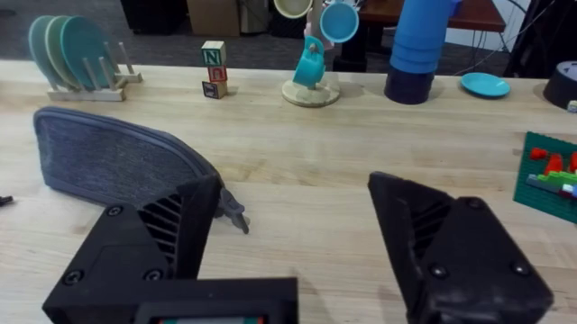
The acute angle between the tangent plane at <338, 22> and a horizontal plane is 86°.
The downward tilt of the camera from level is 41°.
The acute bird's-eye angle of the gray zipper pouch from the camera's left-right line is 17°.
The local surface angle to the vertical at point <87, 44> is 9°.
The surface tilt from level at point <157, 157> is 59°.
